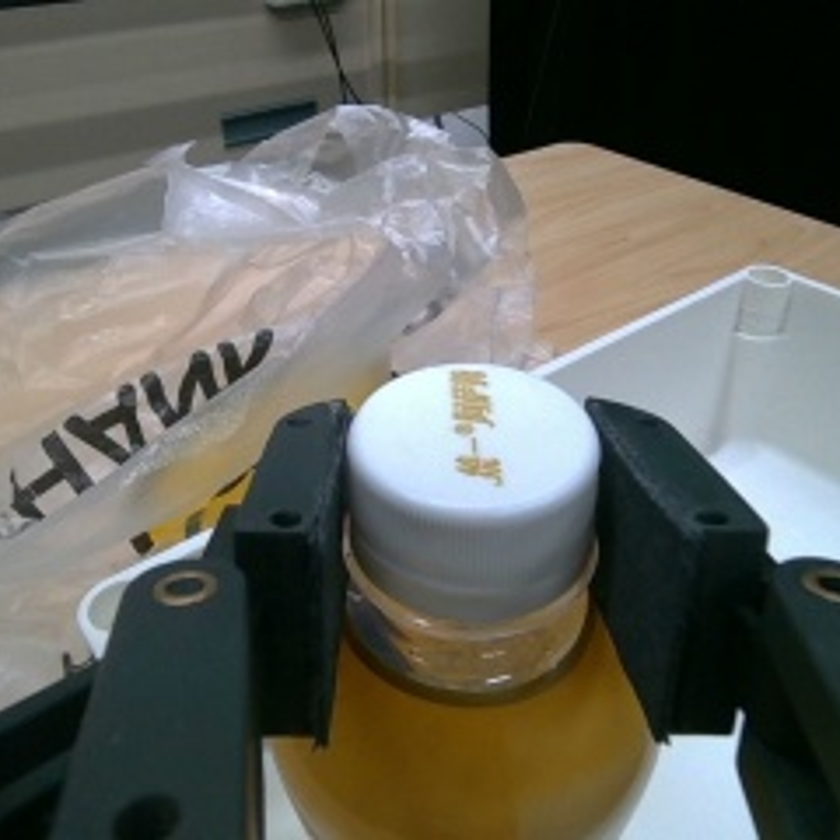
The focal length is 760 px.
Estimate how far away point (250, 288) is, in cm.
32.8
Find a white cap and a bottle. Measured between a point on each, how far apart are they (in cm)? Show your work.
White cap: at (474, 446), depth ≈ 8.2 cm
Bottle: at (488, 743), depth ≈ 8.0 cm
Difference across the image ≈ 3.1 cm
Depth difference = 8.2 - 8.0 = 0.2 cm
Total distance = sqrt(difference across the image^2 + depth difference^2) = sqrt(3.1^2 + 0.2^2) = 3.1 cm
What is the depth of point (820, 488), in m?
0.316
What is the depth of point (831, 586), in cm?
6.8
